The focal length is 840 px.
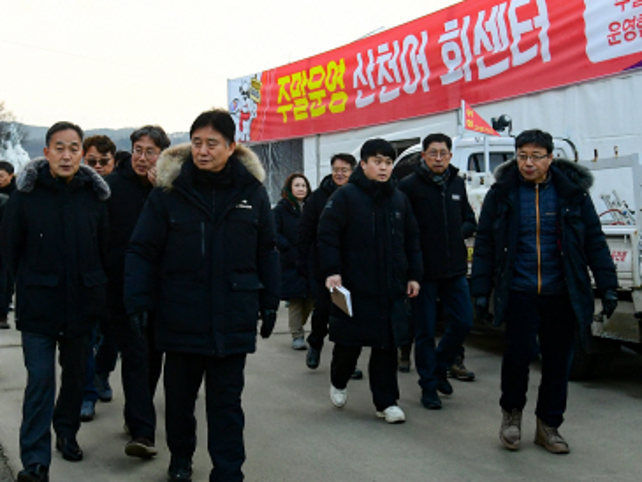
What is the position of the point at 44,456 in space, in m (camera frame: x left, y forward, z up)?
(1.45, 4.42, -1.13)

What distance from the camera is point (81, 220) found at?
465 cm

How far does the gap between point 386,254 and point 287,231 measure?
3231 millimetres

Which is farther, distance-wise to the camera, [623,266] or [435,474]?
[623,266]

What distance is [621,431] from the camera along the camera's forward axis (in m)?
5.66

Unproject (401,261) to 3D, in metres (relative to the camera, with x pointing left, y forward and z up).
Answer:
(-0.58, 6.02, -0.14)

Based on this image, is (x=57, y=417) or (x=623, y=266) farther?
(x=623, y=266)

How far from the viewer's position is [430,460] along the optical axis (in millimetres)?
5037

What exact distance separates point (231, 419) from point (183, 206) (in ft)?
3.59

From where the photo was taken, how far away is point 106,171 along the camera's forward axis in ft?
19.6

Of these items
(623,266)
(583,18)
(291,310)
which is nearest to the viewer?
(623,266)

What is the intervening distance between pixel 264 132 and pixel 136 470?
18.4 m

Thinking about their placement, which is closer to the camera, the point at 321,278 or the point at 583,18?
the point at 321,278

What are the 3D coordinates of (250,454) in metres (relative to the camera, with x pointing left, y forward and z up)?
(0.43, 5.14, -1.30)

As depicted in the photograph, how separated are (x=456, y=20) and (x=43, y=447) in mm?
12512

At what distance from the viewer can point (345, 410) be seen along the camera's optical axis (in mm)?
6276

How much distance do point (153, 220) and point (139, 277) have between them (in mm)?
295

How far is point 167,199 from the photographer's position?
168 inches

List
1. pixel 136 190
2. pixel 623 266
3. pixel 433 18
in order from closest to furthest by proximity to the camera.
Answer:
pixel 136 190 → pixel 623 266 → pixel 433 18

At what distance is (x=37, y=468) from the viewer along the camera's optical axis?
14.4 feet

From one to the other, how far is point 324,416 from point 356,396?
0.71 m

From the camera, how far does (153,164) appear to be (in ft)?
17.9

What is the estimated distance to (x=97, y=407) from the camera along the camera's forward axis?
6.41 metres
